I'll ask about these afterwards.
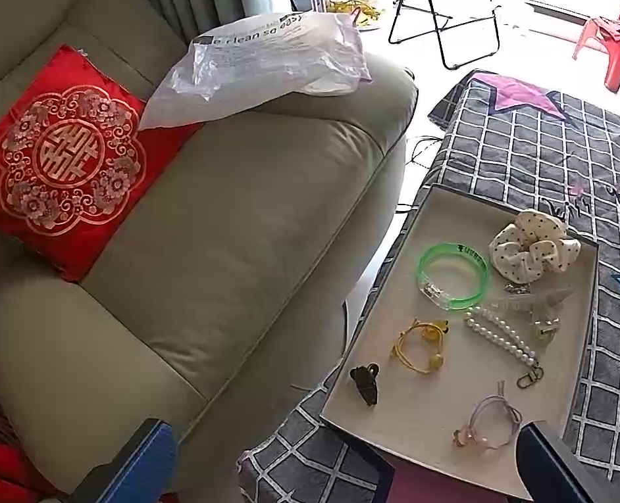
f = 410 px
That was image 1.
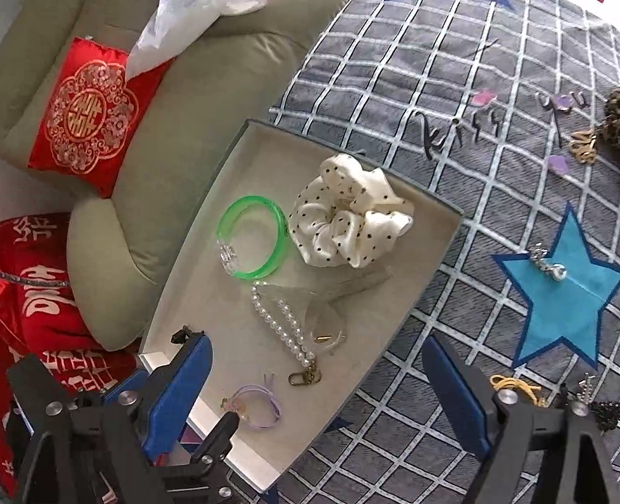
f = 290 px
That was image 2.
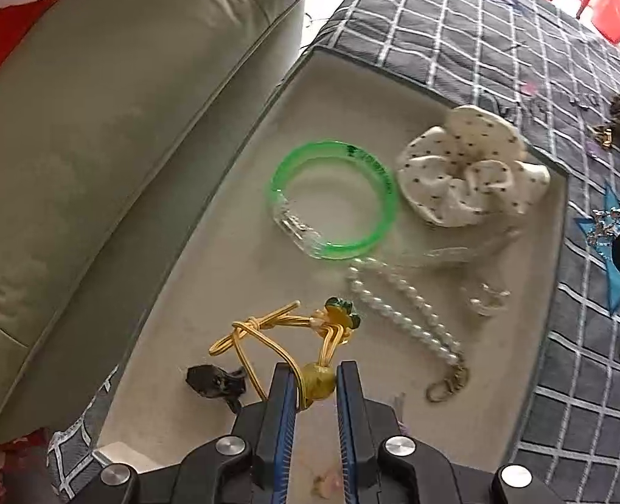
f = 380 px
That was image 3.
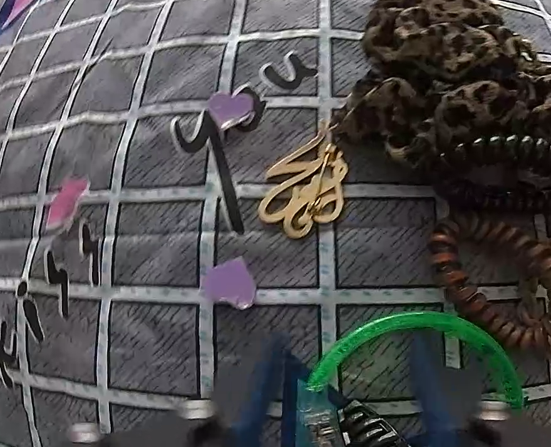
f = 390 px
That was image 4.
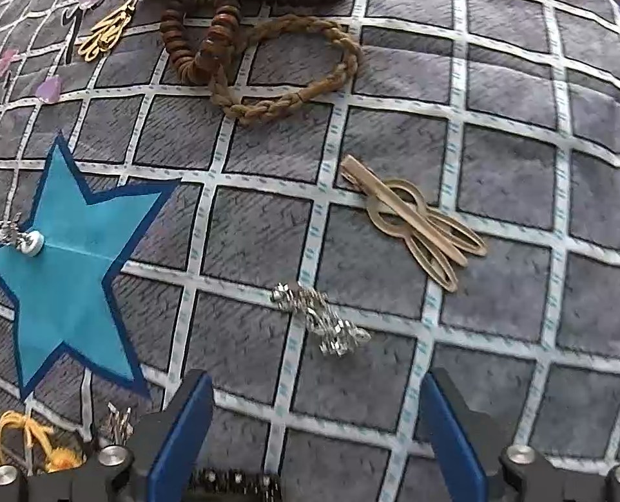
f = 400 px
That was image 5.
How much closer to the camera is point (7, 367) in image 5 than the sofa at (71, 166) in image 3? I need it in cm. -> 18.8 cm.
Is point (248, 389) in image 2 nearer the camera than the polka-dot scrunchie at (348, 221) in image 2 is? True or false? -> False.
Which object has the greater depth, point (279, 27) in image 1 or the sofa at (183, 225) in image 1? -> Point (279, 27) in image 1.
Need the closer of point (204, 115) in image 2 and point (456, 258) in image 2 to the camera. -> Point (456, 258) in image 2.
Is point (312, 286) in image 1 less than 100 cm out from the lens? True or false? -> True.
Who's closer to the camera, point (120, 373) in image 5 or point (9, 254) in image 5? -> Point (120, 373) in image 5.
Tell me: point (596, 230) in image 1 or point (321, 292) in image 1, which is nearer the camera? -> Point (596, 230) in image 1.
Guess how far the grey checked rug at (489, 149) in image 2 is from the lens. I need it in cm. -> About 19.4 cm.
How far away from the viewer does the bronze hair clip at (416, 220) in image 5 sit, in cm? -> About 13.0 cm.
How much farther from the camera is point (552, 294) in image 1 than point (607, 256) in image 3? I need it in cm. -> 11.3 cm.
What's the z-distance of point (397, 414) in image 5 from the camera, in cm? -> About 12.2 cm.
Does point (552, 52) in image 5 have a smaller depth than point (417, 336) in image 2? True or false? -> True.
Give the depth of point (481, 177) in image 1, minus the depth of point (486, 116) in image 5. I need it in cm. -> 36.5 cm.
